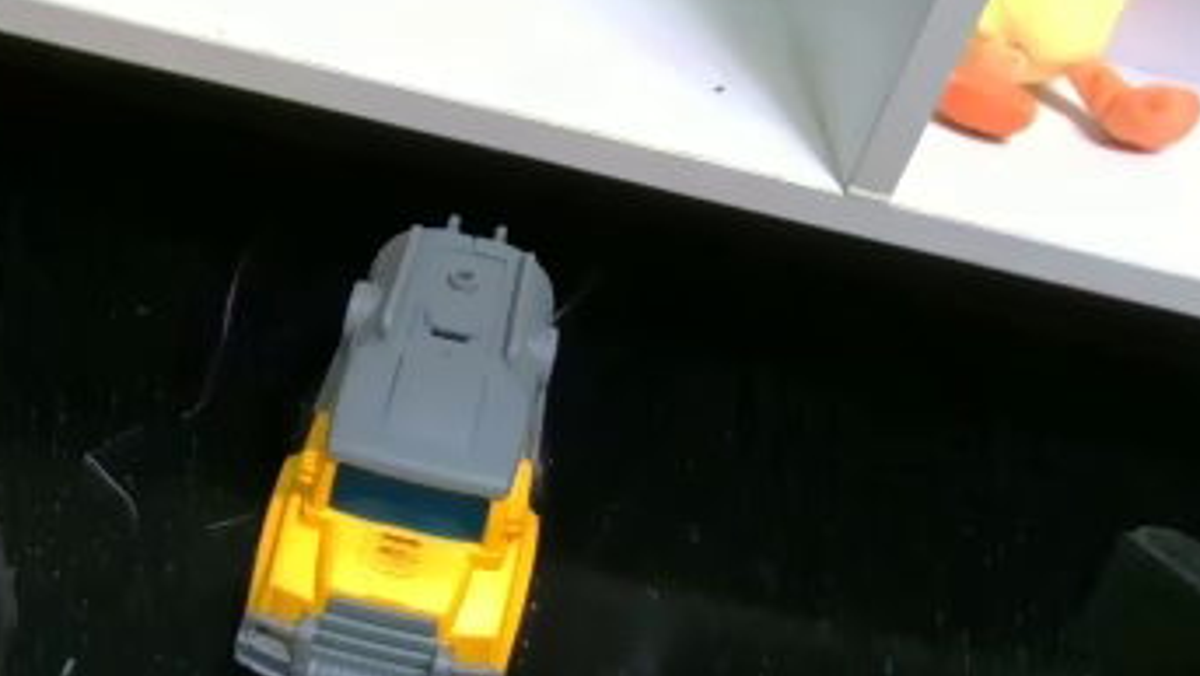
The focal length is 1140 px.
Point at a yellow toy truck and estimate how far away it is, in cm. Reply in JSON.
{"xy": [404, 527], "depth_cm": 22.6}
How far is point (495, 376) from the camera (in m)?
0.24
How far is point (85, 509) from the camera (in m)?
0.28
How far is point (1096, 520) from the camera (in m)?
0.35
